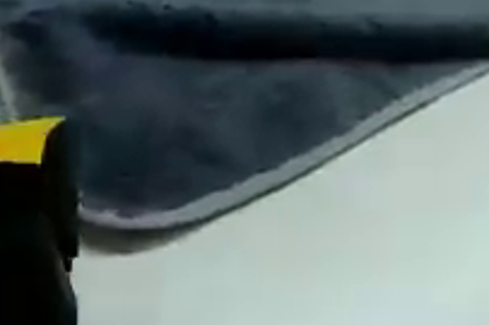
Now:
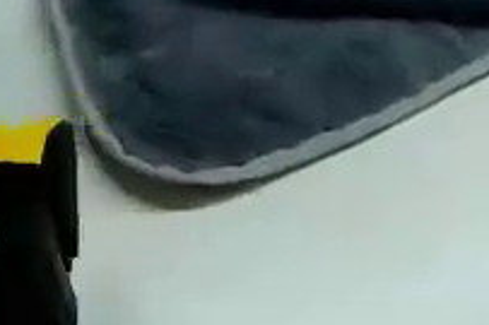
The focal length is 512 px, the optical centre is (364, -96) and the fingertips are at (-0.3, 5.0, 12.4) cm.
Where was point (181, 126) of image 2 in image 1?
[121, 172]
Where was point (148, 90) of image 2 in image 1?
[87, 137]
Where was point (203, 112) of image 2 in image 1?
[142, 157]
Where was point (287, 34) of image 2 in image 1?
[220, 78]
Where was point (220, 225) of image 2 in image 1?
[169, 265]
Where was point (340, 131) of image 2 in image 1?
[275, 171]
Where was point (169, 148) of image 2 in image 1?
[109, 194]
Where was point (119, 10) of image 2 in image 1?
[57, 58]
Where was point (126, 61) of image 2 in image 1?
[66, 109]
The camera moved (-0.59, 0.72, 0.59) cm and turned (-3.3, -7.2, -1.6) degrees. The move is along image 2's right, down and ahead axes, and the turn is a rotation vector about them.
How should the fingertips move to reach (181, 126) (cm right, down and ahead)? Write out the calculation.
Same point in image 1: (121, 172)
Lens distortion: too large to triangulate
Depth by eye ≈ 17.3 cm
Right of the camera ≈ -7.0 cm
Down from the camera ≈ 8.5 cm
Offset = (right, down, depth) - fingertips = (-7.0, 8.5, 17.3) - (-0.3, 5.0, 12.4) = (-6.7, 3.5, 4.9) cm
Between the fingers? no
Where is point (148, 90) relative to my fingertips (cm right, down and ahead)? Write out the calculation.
Same point in image 1: (87, 137)
Lens distortion: too large to triangulate
Depth by eye ≈ 18.6 cm
Right of the camera ≈ -8.9 cm
Down from the camera ≈ 7.6 cm
Offset = (right, down, depth) - fingertips = (-8.9, 7.6, 18.6) - (-0.3, 5.0, 12.4) = (-8.6, 2.6, 6.2) cm
Between the fingers? no
